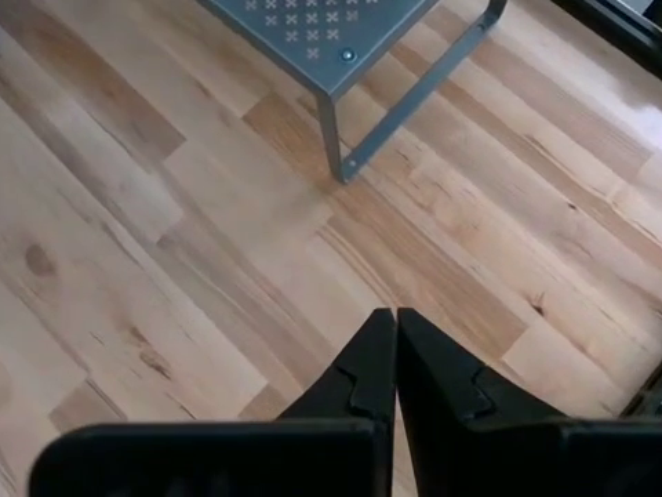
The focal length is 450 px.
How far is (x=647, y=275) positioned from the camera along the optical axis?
0.333 meters

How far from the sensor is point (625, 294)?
33.2 centimetres

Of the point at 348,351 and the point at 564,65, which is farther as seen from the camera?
the point at 564,65

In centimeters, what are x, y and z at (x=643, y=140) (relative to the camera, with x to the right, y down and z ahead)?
(26.2, -9.1, 35.8)

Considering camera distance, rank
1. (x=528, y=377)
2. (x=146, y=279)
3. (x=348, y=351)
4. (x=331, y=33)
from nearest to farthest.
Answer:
(x=348, y=351)
(x=331, y=33)
(x=528, y=377)
(x=146, y=279)

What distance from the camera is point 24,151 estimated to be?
0.398 metres

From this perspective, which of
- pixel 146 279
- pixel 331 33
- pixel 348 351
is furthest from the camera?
pixel 146 279

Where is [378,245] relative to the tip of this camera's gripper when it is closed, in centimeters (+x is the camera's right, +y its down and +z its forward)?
(2.1, -2.2, 24.8)

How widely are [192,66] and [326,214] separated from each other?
0.185 meters

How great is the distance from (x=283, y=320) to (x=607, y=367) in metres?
0.247

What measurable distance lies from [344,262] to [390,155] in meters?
0.099

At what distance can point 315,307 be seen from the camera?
1.142 feet

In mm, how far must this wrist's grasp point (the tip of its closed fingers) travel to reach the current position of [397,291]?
241

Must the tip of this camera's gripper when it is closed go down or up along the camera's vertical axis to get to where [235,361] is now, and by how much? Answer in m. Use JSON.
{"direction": "down", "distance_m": 0.066}

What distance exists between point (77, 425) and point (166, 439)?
369mm

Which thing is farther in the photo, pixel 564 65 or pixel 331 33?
pixel 564 65

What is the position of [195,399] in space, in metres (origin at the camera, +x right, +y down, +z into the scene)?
(-0.101, 0.113, 0.338)

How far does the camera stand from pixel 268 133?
1.267ft

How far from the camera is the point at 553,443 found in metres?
0.036

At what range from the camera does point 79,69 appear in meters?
0.414

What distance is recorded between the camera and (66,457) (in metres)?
0.036

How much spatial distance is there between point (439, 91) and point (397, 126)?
0.161ft

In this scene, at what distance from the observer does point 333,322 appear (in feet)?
1.130

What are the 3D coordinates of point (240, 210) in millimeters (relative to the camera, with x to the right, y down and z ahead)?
(-73, -31, 371)

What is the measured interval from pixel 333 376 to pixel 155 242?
0.333m

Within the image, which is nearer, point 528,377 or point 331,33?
point 331,33

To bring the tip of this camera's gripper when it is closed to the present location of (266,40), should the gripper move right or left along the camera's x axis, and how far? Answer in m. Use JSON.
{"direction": "left", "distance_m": 0.052}
